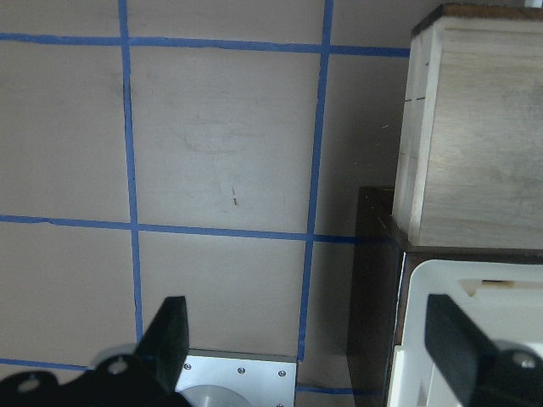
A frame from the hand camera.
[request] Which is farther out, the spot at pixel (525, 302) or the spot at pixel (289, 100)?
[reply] the spot at pixel (289, 100)
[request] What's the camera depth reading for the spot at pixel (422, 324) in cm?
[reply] 30.1 cm
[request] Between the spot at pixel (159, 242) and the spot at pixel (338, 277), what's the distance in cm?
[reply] 24.8 cm
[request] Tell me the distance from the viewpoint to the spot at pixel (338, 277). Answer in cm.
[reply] 54.4 cm
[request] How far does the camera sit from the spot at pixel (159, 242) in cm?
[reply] 54.1 cm
